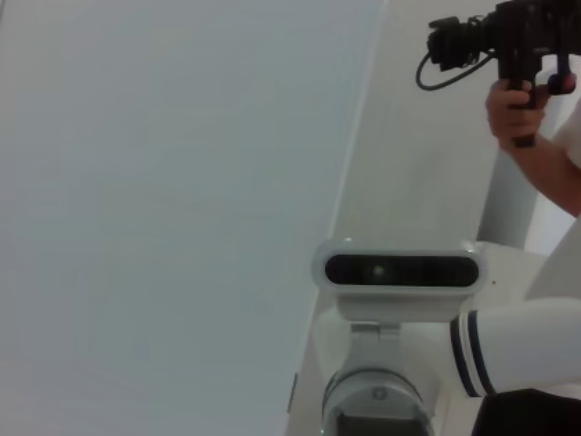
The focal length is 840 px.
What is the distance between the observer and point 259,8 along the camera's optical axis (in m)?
0.874

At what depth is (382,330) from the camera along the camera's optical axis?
23.50 inches

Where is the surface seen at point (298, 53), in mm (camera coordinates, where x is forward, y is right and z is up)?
(873, 7, 168)

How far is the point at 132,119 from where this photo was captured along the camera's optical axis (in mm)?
866

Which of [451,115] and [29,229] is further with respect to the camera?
[451,115]

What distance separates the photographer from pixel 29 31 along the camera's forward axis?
2.840 ft

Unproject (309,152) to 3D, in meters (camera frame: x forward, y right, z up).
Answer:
(0.869, 0.019, 0.067)

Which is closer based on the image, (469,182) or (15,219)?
(15,219)

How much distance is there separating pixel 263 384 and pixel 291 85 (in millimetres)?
309

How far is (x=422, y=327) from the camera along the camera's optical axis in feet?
2.000

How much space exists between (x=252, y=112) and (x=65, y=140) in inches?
7.69

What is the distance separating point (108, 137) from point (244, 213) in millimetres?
161

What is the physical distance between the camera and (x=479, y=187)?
1.892 meters

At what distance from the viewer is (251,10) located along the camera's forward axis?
2.866ft

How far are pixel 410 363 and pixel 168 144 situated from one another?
0.383 metres

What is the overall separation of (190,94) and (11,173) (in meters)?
0.202

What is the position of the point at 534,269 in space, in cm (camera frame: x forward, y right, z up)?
(186.7, 52.3, -11.2)

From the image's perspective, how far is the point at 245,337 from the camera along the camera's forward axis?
2.827 feet

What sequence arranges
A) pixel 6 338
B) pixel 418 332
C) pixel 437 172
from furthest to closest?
pixel 437 172, pixel 6 338, pixel 418 332

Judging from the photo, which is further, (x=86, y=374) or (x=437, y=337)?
(x=86, y=374)

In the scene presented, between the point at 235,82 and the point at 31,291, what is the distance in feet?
0.995

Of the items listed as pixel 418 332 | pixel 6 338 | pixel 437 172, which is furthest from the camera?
pixel 437 172

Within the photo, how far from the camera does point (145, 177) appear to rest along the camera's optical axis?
865 millimetres
